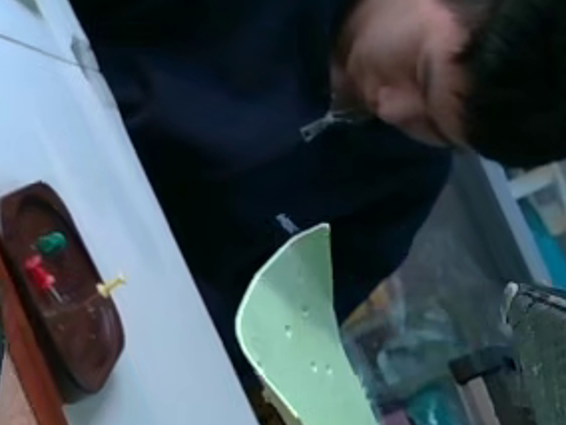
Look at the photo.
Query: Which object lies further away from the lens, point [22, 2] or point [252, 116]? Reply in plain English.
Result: Point [252, 116] is farther.
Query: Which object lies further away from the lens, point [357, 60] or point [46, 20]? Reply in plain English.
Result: Point [357, 60] is farther.
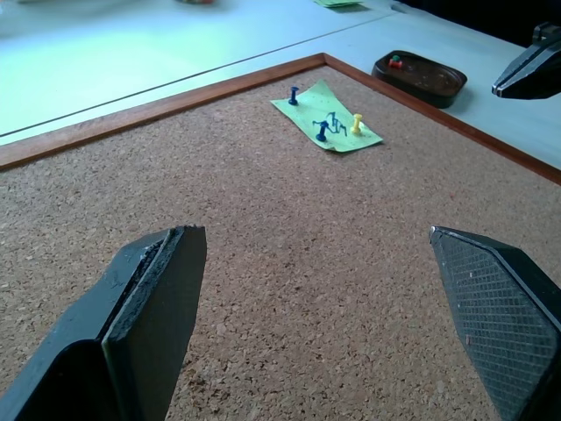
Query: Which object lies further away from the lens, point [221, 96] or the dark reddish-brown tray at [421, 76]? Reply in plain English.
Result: The dark reddish-brown tray at [421, 76] is farther.
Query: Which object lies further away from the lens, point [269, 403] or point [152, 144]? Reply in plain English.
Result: Point [152, 144] is farther.
